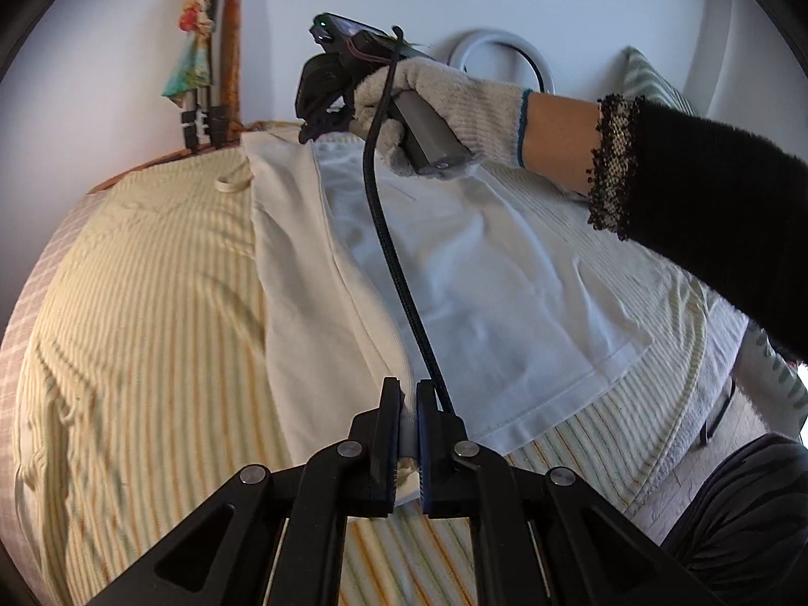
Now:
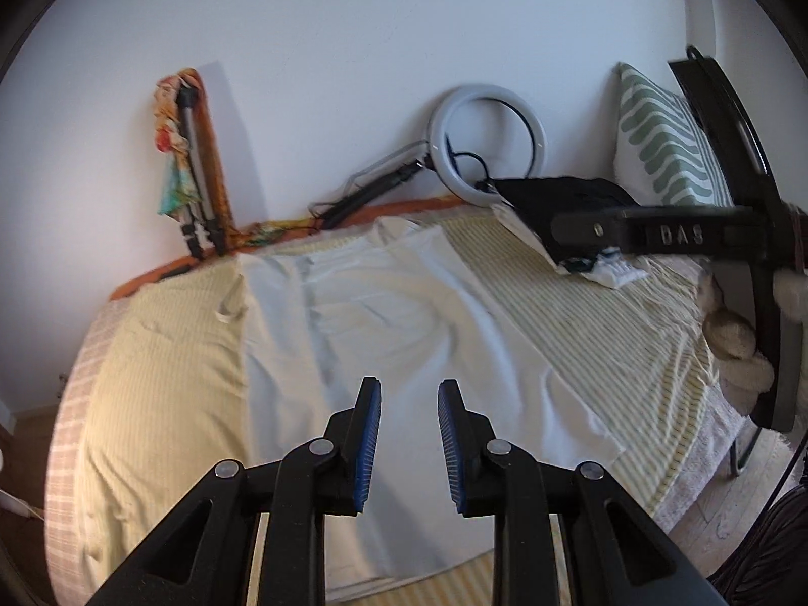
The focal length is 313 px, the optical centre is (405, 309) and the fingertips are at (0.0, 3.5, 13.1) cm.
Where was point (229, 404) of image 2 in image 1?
[229, 261]
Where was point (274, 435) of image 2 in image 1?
[291, 286]
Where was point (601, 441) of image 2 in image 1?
[634, 327]
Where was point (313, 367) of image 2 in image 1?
[334, 230]
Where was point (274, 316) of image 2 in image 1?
[289, 181]
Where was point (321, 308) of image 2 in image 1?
[340, 183]
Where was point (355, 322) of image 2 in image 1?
[381, 195]
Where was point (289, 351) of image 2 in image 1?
[308, 211]
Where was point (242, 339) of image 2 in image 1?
[247, 204]
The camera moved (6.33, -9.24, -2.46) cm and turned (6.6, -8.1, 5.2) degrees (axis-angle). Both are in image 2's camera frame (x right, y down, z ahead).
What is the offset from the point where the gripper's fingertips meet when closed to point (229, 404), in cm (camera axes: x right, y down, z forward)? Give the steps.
Match in image 1: (229, 261)
Lens distortion: too large to triangulate
Depth by eye ≈ 26.1 cm
Right of the camera ≈ -17.3 cm
Down from the camera ≈ 9.3 cm
From the fingertips = (right, down, depth) - fingertips = (-17.3, 9.3, 26.1) - (0.0, 3.5, 13.1) = (-17.3, 5.8, 13.0) cm
Between the fingers? no
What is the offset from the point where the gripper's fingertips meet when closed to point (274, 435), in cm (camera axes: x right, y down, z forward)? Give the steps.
Match in image 1: (291, 286)
Lens distortion: too large to triangulate
Depth by eye ≈ 23.2 cm
Right of the camera ≈ -11.1 cm
Down from the camera ≈ 10.6 cm
From the fingertips = (right, down, depth) - fingertips = (-11.1, 10.6, 23.2) - (0.0, 3.5, 13.1) = (-11.1, 7.1, 10.1) cm
Between the fingers? no
